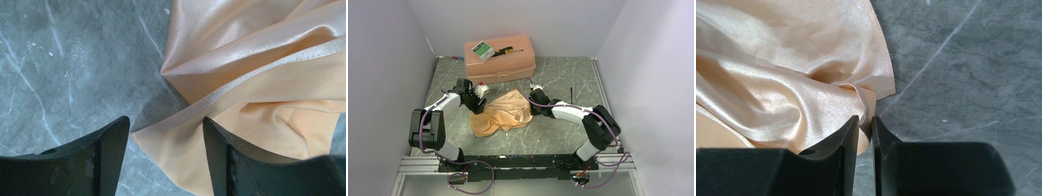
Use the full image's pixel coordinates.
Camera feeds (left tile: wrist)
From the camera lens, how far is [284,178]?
0.046m

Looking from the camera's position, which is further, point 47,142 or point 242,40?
point 47,142

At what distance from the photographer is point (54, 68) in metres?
0.162

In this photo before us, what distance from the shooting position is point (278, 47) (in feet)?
0.381

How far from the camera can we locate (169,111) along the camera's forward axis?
17.7 cm

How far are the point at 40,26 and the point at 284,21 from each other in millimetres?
194

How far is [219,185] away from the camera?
0.096 meters

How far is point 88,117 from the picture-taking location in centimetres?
17.7

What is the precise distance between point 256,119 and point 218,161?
8.8 cm

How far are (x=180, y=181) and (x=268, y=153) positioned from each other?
0.122 meters

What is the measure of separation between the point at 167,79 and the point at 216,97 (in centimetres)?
5.1

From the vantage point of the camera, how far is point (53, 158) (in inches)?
2.37

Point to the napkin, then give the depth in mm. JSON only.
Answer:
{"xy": [253, 61], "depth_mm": 125}

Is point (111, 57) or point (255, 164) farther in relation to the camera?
point (111, 57)

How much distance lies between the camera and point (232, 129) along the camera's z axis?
175 millimetres

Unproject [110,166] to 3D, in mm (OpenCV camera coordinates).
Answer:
(-37, 40, 104)

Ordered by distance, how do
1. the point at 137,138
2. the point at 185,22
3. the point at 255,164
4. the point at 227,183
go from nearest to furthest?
1. the point at 255,164
2. the point at 227,183
3. the point at 185,22
4. the point at 137,138

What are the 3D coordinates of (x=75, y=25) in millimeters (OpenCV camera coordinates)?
(-84, -63, 151)
